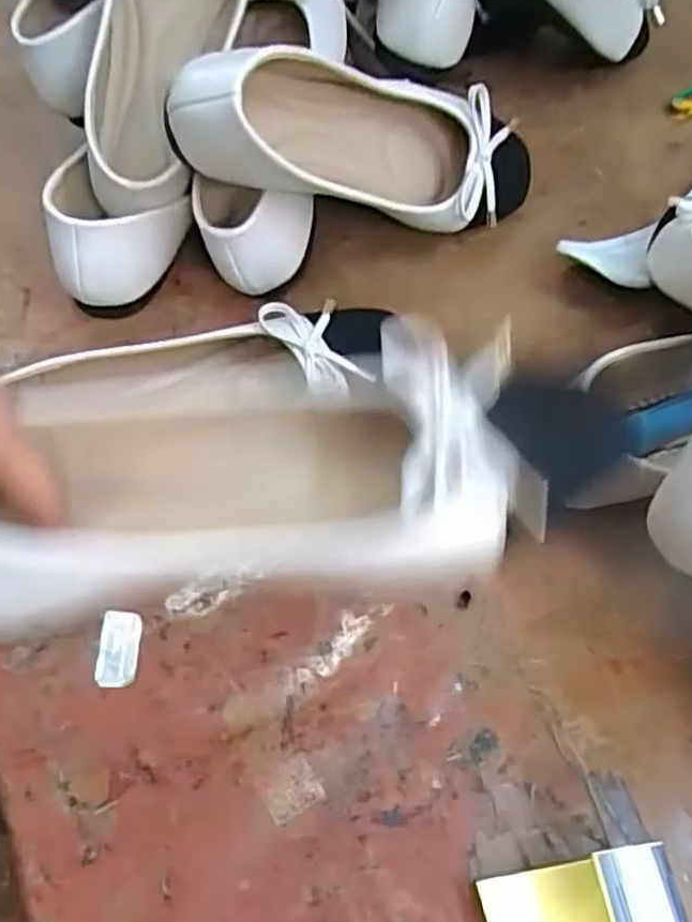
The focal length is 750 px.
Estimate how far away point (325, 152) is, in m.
0.417
